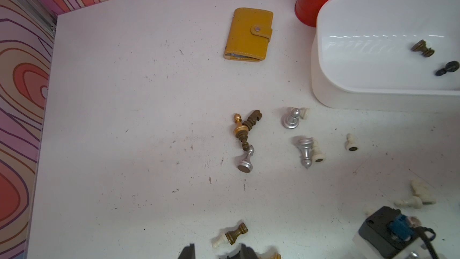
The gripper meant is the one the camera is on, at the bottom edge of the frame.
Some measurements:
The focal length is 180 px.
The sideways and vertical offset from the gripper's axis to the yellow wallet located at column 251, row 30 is 6.8 cm to the right and 13.0 cm up.
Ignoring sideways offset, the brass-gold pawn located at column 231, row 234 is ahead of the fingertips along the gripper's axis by 11.8 cm.
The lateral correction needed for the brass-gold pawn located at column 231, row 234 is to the right.
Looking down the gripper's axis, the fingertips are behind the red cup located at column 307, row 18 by 35.0 cm.
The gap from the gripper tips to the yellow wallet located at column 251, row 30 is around 37.1 cm.
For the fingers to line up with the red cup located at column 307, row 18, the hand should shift 17.3 cm to the right.
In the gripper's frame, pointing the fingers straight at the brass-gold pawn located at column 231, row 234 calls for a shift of 2.3 cm to the right and 12.1 cm down.
